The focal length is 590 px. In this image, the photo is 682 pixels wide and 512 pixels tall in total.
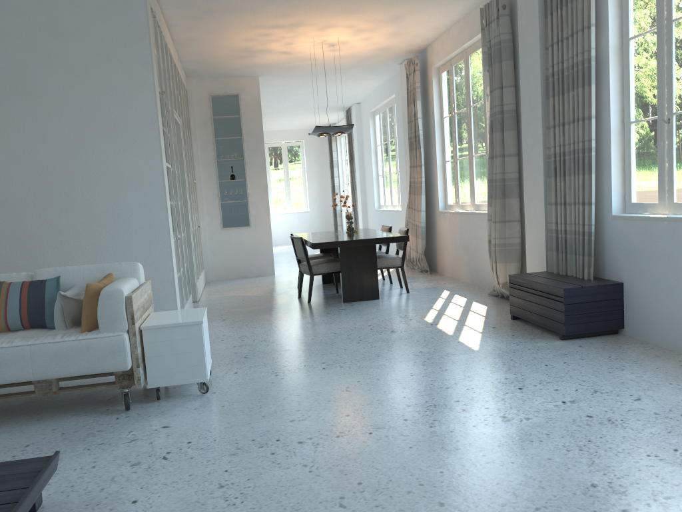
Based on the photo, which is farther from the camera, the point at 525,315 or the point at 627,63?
the point at 525,315

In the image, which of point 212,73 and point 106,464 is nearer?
point 106,464

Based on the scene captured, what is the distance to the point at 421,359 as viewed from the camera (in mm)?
4257

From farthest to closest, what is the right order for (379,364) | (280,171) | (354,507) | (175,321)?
(280,171), (379,364), (175,321), (354,507)

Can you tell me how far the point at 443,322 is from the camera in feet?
17.8

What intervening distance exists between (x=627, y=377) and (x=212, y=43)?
6.13 metres

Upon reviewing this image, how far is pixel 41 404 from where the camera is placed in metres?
3.84

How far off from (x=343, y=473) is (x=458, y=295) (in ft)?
14.6

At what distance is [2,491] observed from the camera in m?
2.20

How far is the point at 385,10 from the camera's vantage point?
656 centimetres

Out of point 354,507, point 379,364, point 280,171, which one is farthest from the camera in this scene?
point 280,171

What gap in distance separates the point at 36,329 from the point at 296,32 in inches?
191

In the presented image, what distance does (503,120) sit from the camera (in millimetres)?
5902

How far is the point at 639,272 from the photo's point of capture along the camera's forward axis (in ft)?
14.2

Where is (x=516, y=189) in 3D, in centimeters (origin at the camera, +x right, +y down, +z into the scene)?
(176, -74, 591)

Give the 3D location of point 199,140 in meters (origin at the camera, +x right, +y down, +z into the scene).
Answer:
(-2.27, -1.97, 9.47)

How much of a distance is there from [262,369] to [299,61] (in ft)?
18.9

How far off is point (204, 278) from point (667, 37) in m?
6.93

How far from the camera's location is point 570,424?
2935 millimetres

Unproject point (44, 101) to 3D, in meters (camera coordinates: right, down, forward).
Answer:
(-2.43, -1.33, 4.83)

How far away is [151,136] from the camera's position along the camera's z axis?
500 centimetres

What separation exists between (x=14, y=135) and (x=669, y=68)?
4.96 meters

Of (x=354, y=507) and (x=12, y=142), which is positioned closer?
(x=354, y=507)
